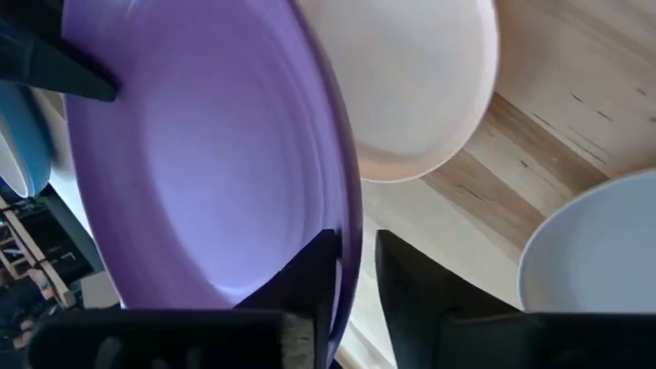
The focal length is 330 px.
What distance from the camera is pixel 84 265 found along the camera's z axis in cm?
322.7

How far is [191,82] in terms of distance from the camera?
0.15 metres

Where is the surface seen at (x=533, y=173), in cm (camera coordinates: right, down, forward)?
(13.7, -0.9, 22.3)

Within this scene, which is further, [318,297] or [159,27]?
[159,27]

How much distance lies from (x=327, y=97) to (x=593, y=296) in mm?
255

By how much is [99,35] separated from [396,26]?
7.18 inches

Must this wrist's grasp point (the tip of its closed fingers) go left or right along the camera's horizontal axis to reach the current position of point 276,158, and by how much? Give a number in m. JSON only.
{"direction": "left", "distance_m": 0.032}

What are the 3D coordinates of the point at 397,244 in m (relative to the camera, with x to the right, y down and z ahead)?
(0.019, 0.016, 0.092)

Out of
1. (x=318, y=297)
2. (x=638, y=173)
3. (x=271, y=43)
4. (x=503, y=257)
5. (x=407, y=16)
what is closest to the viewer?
(x=318, y=297)

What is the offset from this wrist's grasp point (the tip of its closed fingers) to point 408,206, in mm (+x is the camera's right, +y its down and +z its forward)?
(59, -2, 186)

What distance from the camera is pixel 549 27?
0.614 ft

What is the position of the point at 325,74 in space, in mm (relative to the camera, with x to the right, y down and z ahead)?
(-1, -28, 84)

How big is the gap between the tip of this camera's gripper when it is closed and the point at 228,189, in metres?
0.07

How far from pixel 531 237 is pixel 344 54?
0.639 ft

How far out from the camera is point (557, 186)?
217mm

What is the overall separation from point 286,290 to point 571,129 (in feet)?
0.70

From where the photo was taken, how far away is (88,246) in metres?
3.37

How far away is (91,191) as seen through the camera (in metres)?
0.19

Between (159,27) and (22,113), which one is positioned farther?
(22,113)

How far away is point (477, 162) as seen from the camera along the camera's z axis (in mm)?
243

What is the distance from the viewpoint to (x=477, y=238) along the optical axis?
267 mm

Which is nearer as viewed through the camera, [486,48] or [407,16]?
[486,48]

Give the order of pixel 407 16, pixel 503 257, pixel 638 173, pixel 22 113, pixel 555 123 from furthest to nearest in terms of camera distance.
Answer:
pixel 22 113 > pixel 503 257 > pixel 407 16 > pixel 555 123 > pixel 638 173

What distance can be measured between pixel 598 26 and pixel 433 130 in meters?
0.11

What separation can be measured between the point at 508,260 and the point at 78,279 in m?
3.91

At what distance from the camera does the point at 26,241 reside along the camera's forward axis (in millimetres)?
3047

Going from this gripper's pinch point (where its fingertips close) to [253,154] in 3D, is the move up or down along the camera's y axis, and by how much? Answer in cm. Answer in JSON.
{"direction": "up", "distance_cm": 3.3}
